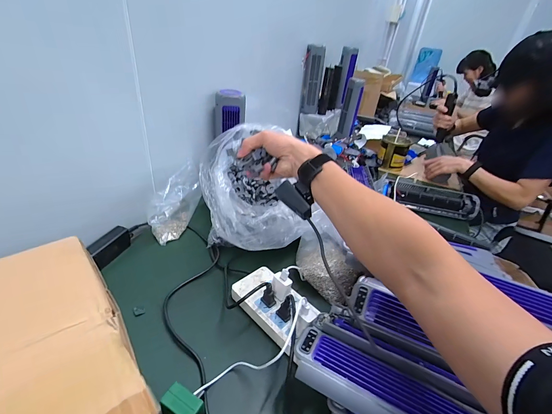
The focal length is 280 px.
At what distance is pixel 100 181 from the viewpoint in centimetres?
79.1

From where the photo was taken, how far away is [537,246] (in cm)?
118.1

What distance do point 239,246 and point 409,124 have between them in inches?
70.74

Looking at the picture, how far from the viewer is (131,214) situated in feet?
2.72

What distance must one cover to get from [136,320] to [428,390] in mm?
480

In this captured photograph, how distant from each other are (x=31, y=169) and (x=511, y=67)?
61.11 inches

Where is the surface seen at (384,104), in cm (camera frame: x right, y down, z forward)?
(93.9, -88.5, 243.5)

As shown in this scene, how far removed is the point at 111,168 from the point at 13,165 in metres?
0.21

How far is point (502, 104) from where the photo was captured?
113.1 centimetres

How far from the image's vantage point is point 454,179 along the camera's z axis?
1.20 meters

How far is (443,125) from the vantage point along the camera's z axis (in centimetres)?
120.0

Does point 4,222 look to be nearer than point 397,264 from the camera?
No

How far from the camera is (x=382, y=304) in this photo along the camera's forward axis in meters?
0.43

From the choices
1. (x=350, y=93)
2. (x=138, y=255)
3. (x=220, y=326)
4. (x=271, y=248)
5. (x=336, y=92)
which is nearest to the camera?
(x=220, y=326)

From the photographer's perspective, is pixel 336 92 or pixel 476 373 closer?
pixel 476 373

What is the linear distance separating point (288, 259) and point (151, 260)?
31.9cm

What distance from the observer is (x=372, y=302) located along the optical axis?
433 millimetres

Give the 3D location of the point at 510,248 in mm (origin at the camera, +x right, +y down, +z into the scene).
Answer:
(1029, 180, 1231)

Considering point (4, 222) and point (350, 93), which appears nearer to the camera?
point (4, 222)

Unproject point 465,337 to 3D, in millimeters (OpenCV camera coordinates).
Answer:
(161, 111, 239)

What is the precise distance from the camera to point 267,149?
487 mm

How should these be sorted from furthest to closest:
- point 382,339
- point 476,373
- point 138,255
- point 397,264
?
point 138,255, point 382,339, point 397,264, point 476,373

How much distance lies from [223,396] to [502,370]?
0.37 m
